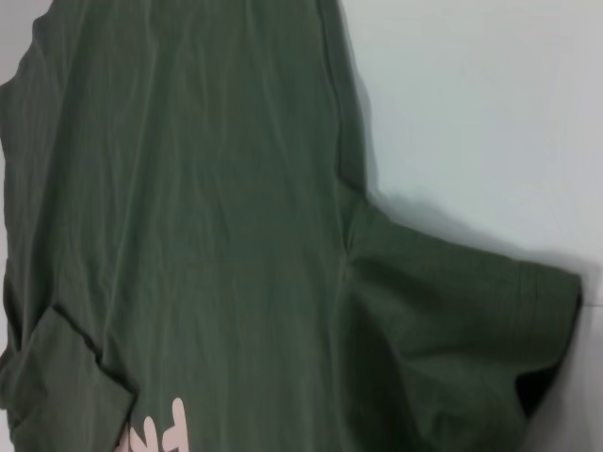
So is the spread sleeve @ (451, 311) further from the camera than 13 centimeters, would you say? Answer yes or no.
yes
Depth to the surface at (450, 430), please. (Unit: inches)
8.0 inches
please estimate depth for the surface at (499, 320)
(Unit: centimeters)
19.5 centimeters
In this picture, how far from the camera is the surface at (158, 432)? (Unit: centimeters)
35.9 centimeters
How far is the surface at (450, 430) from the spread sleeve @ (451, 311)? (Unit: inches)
1.7 inches
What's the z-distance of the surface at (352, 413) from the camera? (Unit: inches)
8.9 inches
